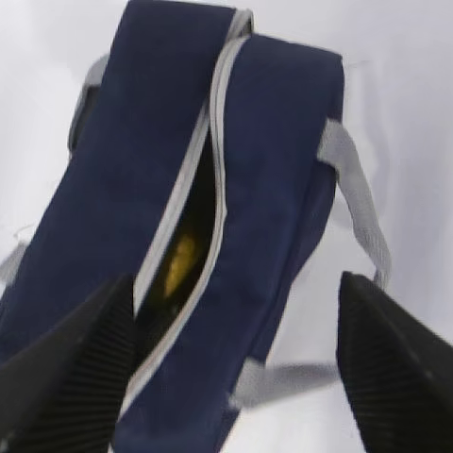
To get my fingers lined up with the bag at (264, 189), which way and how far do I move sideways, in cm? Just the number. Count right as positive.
1.5
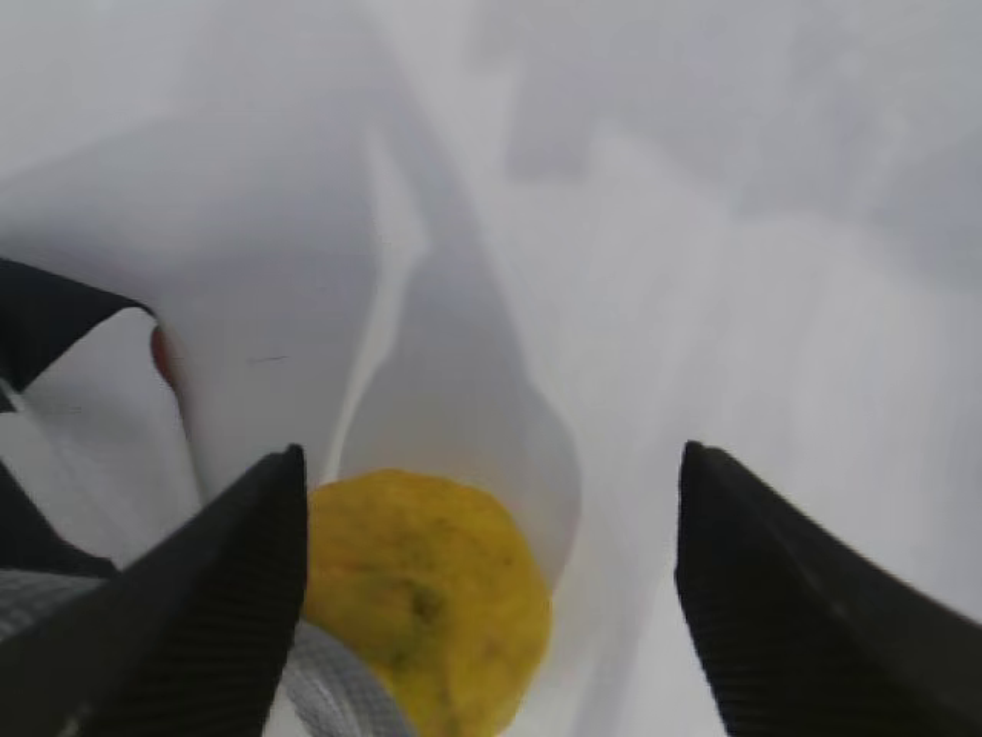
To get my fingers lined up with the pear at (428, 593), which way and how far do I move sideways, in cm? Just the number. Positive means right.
-1.3
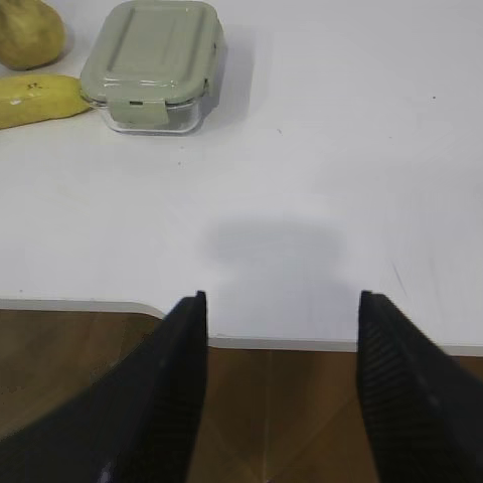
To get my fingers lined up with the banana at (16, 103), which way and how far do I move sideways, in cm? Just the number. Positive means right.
-21.9
